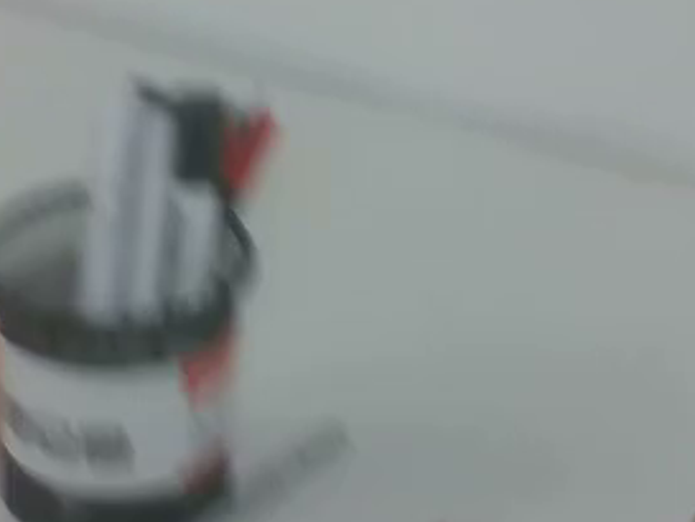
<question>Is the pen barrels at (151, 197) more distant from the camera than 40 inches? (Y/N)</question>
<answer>N</answer>
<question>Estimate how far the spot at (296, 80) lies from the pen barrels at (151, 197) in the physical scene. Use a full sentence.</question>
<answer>A straight line from the pen barrels at (151, 197) to the spot at (296, 80) would be 15.2 inches long.</answer>
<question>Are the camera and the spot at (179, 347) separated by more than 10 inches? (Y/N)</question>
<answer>Y</answer>
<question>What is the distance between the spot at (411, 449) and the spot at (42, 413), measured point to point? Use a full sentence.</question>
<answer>The direct distance between the spot at (411, 449) and the spot at (42, 413) works out to 6.2 inches.</answer>
